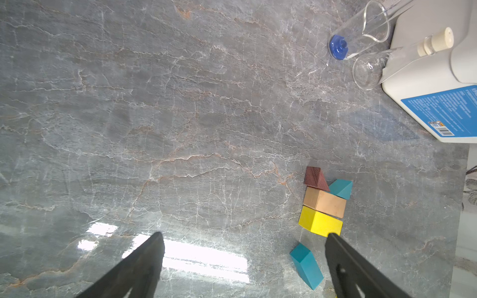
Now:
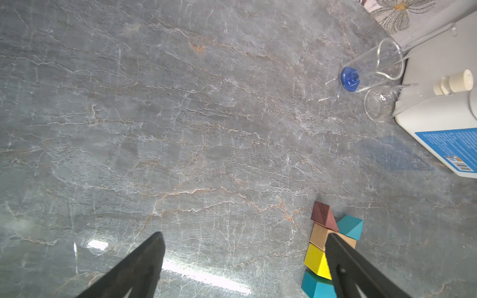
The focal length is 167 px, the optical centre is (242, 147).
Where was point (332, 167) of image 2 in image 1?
[322, 134]
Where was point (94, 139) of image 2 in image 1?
[83, 106]
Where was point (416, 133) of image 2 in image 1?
[402, 100]
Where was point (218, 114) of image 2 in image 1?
[208, 81]
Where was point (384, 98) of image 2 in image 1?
[371, 67]
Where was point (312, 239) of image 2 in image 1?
[305, 202]
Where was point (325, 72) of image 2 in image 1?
[314, 40]
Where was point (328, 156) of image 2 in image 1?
[318, 123]
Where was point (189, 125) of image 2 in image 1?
[180, 92]
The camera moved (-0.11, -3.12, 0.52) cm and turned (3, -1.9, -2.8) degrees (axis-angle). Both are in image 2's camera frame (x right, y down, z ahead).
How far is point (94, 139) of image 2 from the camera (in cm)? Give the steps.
Match in image 1: (83, 106)
Lens distortion: small
Corrected for the turn = (83, 106) rotated by (-3, 1.9, 2.8) degrees = (97, 109)
Parallax in y = 109 − 139 = -30 px
Pixels from centre = 109 − 147 = -38 px
Depth = (focal length × move down − pixels from centre × move ahead) / parallax = (167 × (-3.12) − (-38) × 0.52) / (-30) = (-521.04 − (-19.76)) / (-30) = -501.28 / (-30) = 16.7 cm
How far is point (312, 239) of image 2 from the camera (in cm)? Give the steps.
Match in image 1: (305, 202)
Lens distortion: small, but non-square pixels can throw off triangulation
Estimated depth ≈ 25.4 cm
